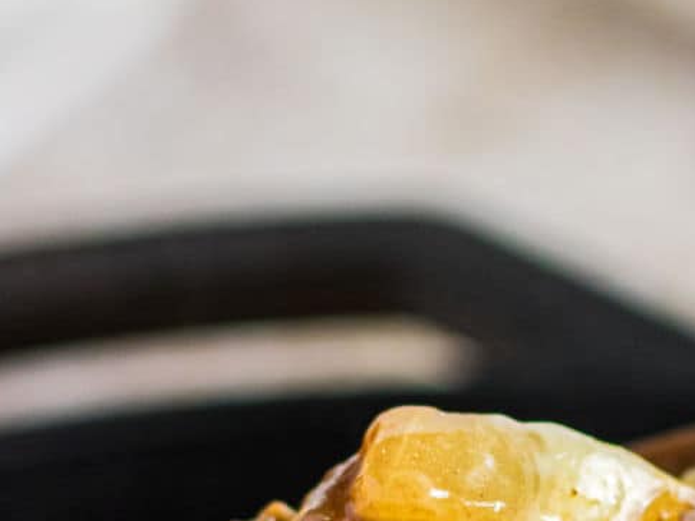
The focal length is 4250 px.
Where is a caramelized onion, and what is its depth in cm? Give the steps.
Pixel: (441, 474)
Edge pixels: (356, 474), (529, 474)
Size in the image = 529 - 356 = 173 px
Physical size ≈ 1.2 cm
Depth = focal length × physical size / size in the image = 4250 × 1.2 / 173 = 29.5 cm
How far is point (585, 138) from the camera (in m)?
0.549
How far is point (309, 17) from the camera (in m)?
0.576
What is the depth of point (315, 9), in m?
0.577
